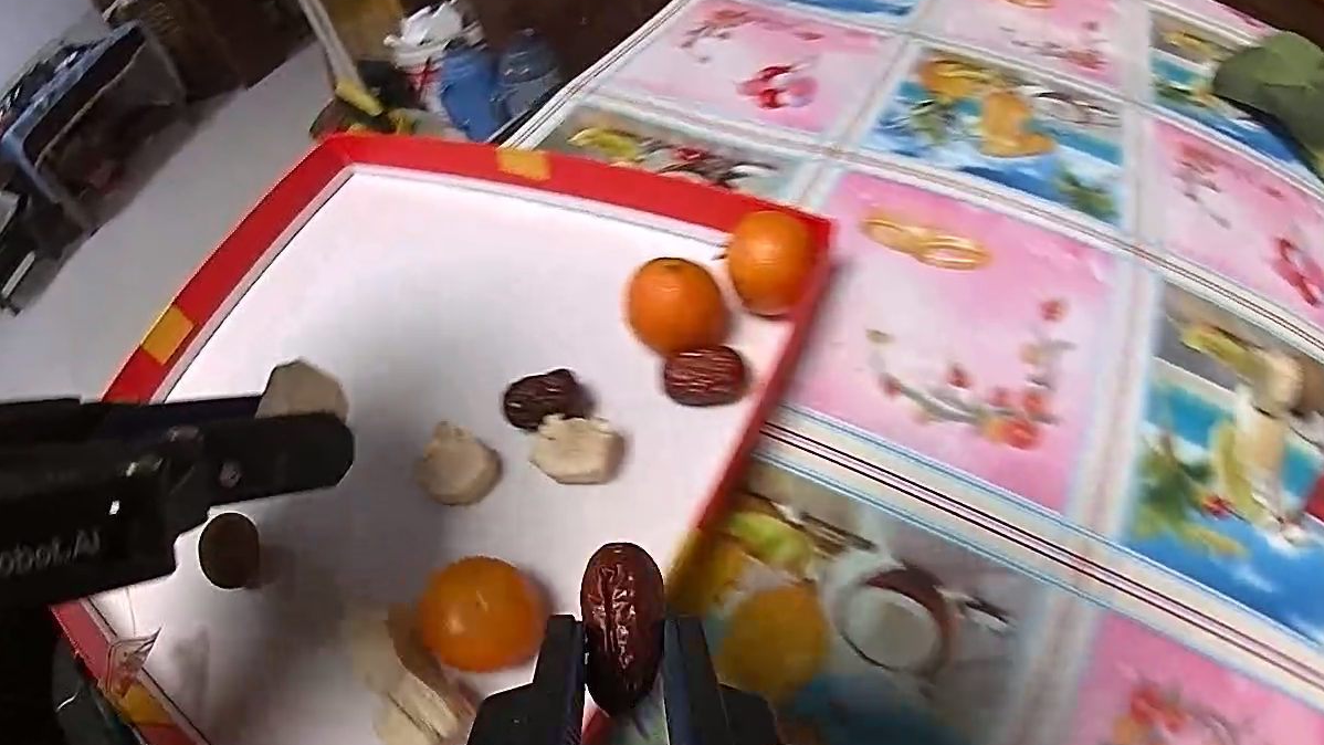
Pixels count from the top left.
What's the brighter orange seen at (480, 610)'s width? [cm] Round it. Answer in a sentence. The width across the brighter orange seen at (480, 610) works out to 4 cm.
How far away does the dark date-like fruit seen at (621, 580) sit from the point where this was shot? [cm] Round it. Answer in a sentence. From the viewpoint of this photo, the dark date-like fruit seen at (621, 580) is 13 cm away.
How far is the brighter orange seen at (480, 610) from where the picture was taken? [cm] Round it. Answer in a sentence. The z-distance from the camera to the brighter orange seen at (480, 610) is 17 cm.
